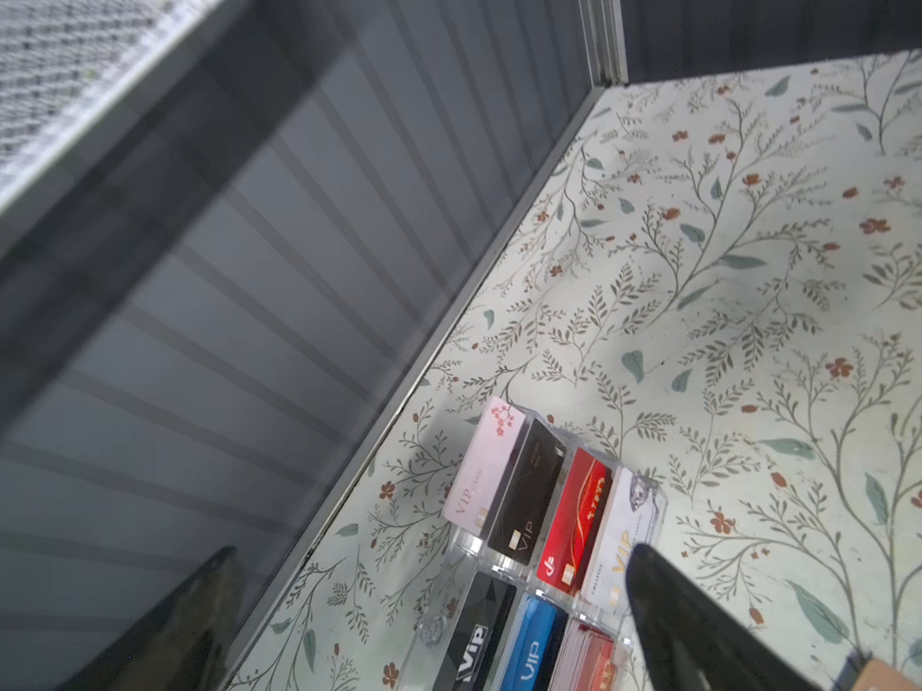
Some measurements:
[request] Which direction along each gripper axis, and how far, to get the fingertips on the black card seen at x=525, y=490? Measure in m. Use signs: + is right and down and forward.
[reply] [0.07, 0.12, 0.14]
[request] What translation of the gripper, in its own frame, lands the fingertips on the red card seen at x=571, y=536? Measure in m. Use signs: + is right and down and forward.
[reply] [0.10, 0.14, 0.12]
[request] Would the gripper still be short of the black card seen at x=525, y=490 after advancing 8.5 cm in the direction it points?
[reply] yes
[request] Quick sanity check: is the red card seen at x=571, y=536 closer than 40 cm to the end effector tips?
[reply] yes
